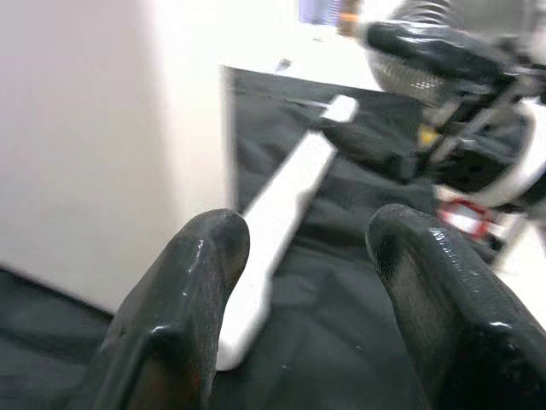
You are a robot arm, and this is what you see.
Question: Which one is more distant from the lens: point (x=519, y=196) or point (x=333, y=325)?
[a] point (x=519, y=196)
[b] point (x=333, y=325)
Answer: b

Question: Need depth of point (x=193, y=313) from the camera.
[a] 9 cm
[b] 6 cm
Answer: b

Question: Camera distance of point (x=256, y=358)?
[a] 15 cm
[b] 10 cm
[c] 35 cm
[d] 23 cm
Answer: d

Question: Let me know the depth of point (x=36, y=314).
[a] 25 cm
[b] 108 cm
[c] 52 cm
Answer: a

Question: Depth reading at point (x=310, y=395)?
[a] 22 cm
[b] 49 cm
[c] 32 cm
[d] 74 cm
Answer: a

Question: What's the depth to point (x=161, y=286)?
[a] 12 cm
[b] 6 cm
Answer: b

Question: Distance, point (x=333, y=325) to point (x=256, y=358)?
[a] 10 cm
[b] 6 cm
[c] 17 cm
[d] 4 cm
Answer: b

